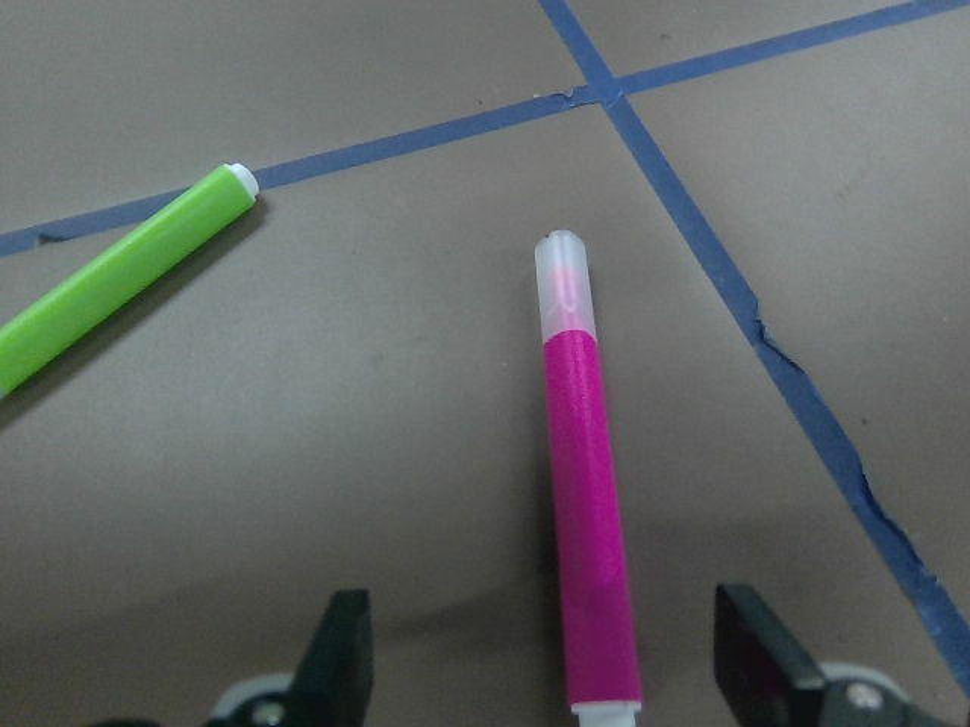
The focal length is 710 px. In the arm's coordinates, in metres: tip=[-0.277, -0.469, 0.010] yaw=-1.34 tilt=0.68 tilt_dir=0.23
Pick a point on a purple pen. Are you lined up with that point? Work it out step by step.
Purple pen: at (603, 692)
Spot straight below the gripper: (538, 628)
Offset right in the image ≈ 0.014 m
Offset up in the image ≈ -0.016 m
Image right, in the arm's axes = (cos(yaw), sin(yaw)) = (cos(-1.34), sin(-1.34)) = (0.229, -0.973)
Image up, in the arm's axes = (-sin(yaw), cos(yaw)) = (0.973, 0.229)
Move = offset right · image right + offset up · image up = 0.014 · (0.229, -0.973) + (-0.016) · (0.973, 0.229) = (-0.012, -0.017) m
New position = tip + move = (-0.277, -0.469) + (-0.012, -0.017) = (-0.289, -0.486) m
Length of the move = √((-0.012)² + (-0.017)²) = 0.021 m
Lined up (within 0.02 m)? 0.021 ≥ 0.02, so no
